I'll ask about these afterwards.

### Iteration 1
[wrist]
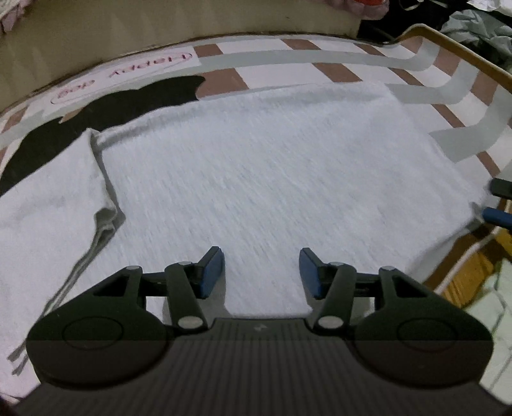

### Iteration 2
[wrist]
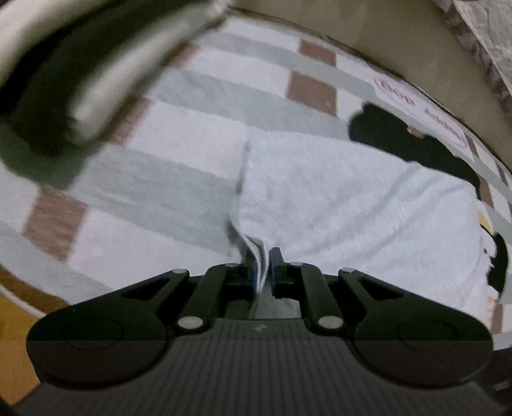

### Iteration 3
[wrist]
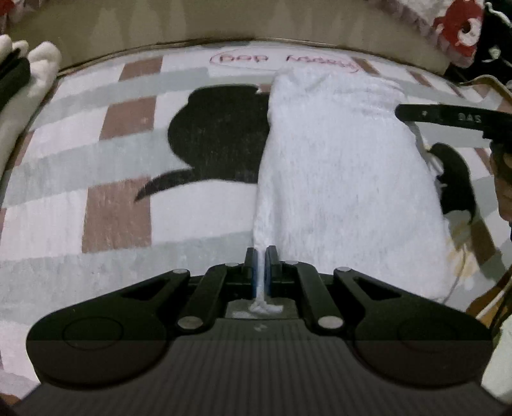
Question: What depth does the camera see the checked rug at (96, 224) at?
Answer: ~17.0 cm

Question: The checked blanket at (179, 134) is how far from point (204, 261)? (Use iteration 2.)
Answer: ~12.1 cm

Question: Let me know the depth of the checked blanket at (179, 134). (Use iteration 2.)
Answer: ~21.2 cm

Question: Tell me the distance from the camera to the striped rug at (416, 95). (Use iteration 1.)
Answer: ~34.7 cm

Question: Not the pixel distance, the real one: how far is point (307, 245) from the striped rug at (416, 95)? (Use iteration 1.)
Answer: ~38.7 cm

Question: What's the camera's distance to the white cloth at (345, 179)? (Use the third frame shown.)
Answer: ~18.4 cm

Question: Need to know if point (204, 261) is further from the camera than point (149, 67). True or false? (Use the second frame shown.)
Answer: False

